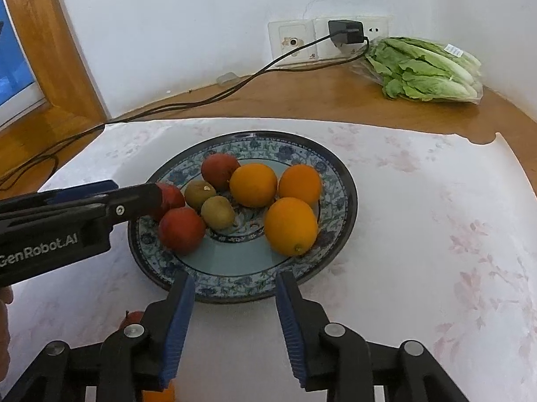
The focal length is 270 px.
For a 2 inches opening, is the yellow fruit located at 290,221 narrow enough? Yes
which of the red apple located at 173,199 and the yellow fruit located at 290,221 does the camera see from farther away The red apple
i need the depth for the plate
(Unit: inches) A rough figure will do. 7 inches
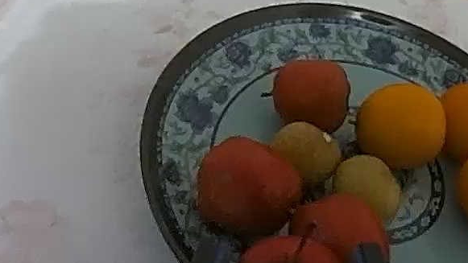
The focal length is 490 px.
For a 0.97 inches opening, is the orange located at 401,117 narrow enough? No
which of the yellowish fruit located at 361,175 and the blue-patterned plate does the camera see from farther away The blue-patterned plate
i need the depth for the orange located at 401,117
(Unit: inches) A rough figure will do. 7 inches
